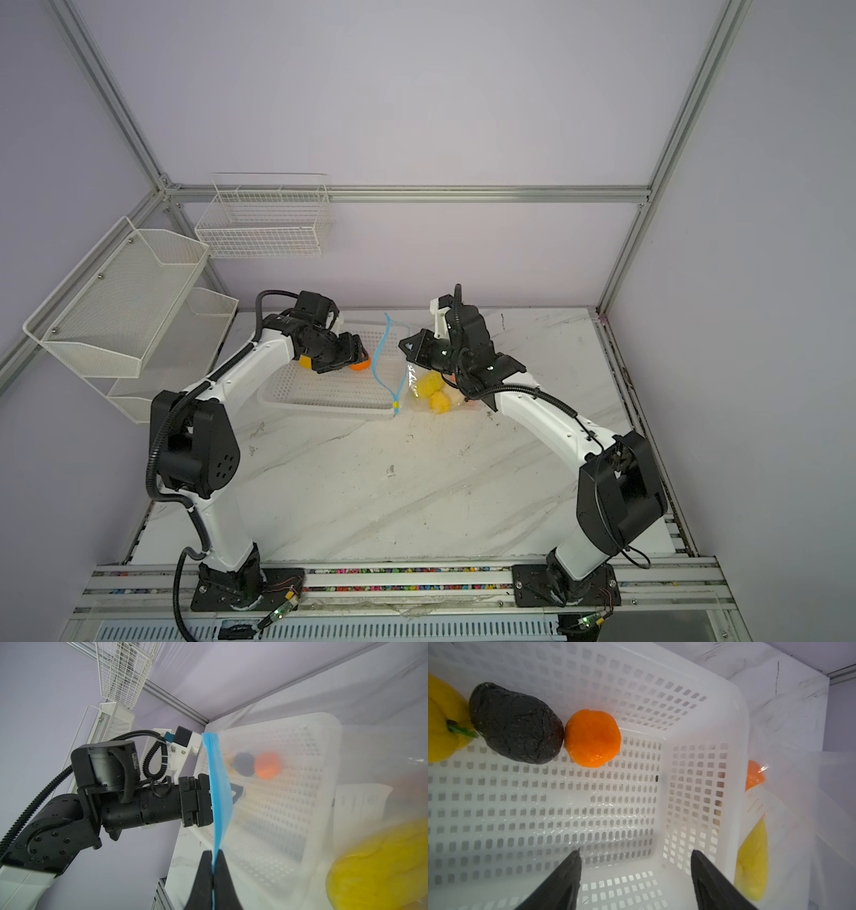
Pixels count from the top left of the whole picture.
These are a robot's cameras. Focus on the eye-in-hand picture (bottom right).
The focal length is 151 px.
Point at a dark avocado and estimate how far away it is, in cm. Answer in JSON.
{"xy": [516, 723], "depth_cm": 12.0}
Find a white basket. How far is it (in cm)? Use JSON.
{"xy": [706, 711], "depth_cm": 17.2}
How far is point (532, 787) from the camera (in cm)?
17.6
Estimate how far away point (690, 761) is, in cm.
20.8
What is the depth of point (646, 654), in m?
0.115
